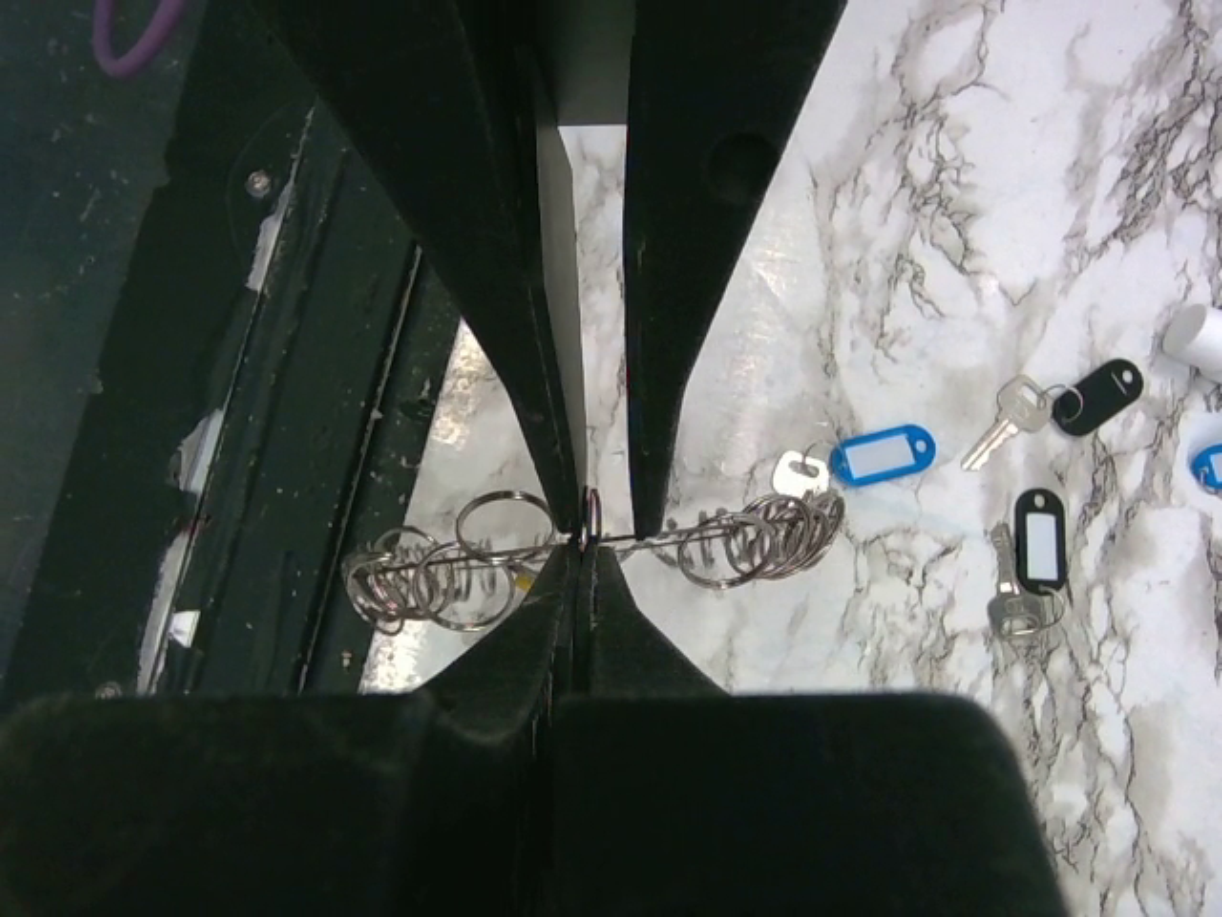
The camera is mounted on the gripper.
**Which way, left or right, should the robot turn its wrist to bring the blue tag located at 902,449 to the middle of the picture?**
Right

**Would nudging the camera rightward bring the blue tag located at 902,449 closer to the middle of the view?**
Yes

